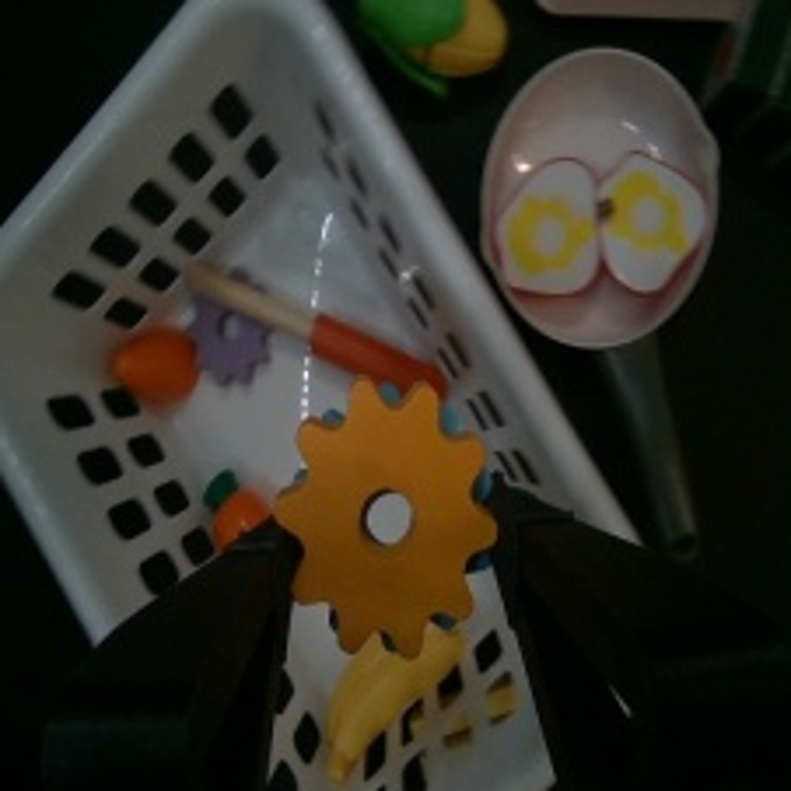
the purple gear longest visible dimension: 0.046 m.
distance from camera to the white basket: 0.313 m.
camera range to the purple gear: 0.335 m.
